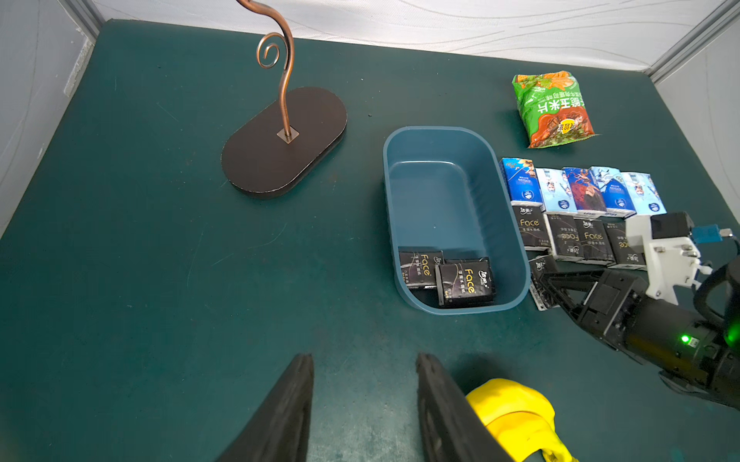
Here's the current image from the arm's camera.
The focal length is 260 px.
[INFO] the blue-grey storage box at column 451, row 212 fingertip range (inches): 12.9
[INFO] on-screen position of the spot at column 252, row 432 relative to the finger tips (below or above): below
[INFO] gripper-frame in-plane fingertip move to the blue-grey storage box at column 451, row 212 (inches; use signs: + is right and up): 5.0, -2.9
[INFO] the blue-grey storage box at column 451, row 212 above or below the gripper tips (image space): above
